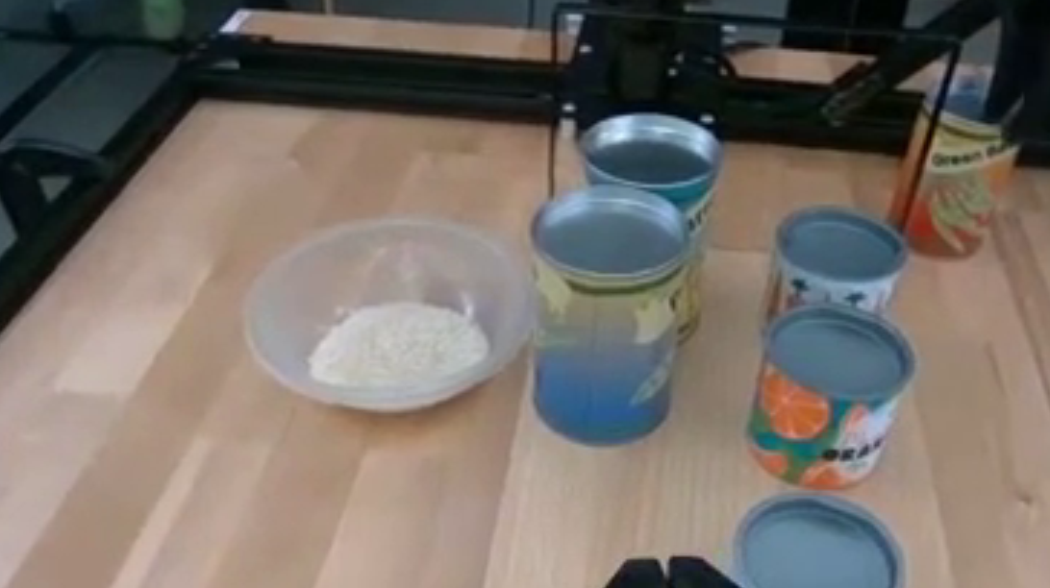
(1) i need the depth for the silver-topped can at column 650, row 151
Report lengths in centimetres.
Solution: Around 44.6 centimetres
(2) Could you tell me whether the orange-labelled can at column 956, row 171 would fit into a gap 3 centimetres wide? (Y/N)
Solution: N
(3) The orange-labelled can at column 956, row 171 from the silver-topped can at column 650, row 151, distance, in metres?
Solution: Around 0.254 metres
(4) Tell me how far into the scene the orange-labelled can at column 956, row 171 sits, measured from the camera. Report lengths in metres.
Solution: Around 0.590 metres
